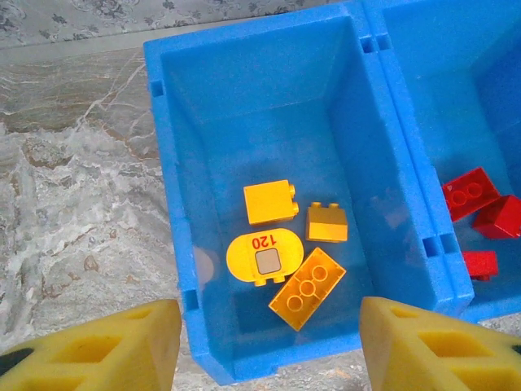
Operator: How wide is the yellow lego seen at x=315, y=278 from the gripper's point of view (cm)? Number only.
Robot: 3.2
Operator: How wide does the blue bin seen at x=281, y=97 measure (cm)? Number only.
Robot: 15.2
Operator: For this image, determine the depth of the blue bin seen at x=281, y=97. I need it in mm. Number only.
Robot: 298
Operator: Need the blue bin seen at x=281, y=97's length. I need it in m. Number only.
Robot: 0.238
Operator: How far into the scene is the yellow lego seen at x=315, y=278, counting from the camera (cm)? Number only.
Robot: 26.6
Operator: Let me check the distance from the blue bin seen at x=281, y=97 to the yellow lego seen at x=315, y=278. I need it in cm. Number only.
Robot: 16.6
